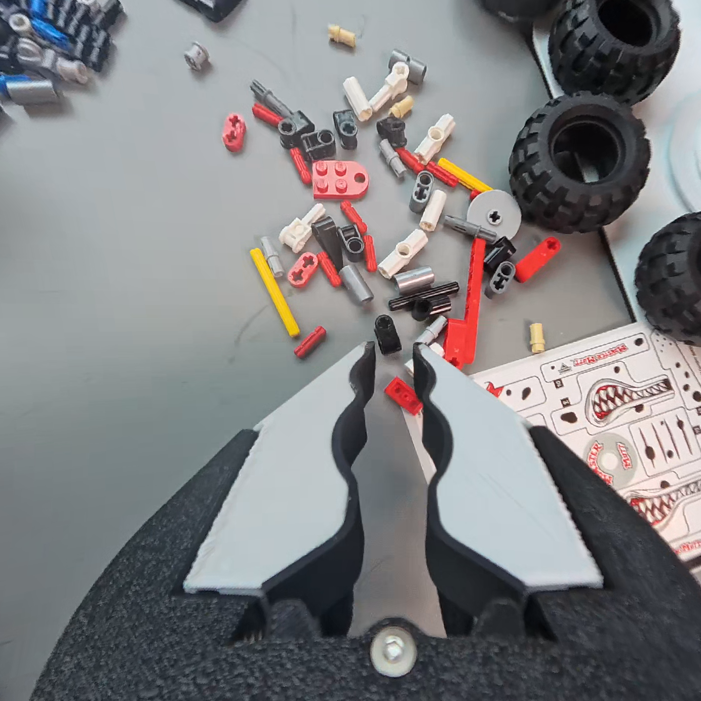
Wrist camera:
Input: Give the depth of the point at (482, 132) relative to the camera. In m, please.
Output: approx. 0.194 m
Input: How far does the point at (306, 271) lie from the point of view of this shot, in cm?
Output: approx. 17.2 cm
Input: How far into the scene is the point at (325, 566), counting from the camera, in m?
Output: approx. 0.066 m
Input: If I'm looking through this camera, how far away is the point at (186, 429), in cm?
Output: approx. 16.2 cm
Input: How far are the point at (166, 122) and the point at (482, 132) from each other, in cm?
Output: approx. 13.8 cm
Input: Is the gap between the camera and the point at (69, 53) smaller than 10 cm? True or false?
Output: false
